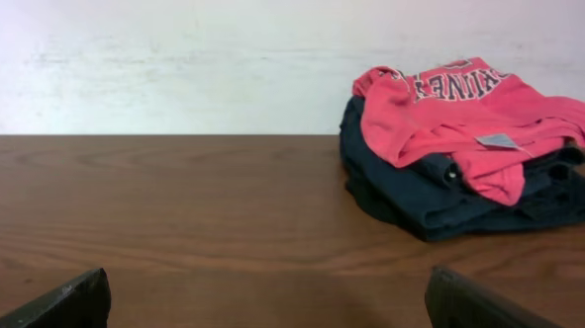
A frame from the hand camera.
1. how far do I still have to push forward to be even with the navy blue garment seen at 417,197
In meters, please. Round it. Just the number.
0.23
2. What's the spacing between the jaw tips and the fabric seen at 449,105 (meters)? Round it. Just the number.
0.42
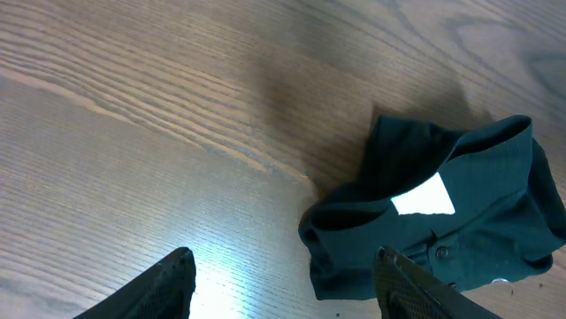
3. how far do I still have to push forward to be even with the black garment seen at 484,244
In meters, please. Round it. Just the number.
0.13
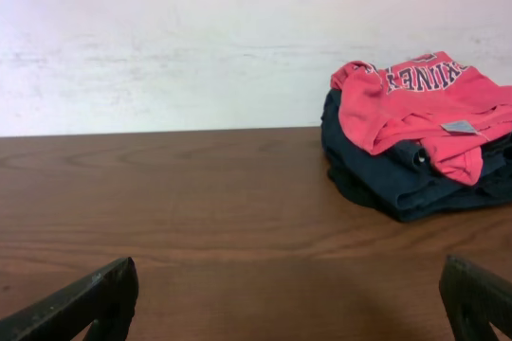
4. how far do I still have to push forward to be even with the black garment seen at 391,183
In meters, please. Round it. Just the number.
0.24
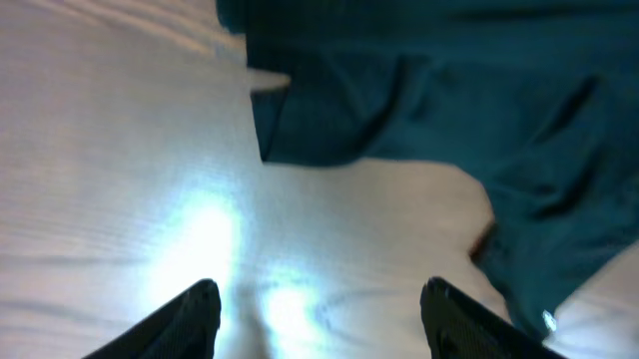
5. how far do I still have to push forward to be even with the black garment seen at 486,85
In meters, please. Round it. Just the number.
0.23
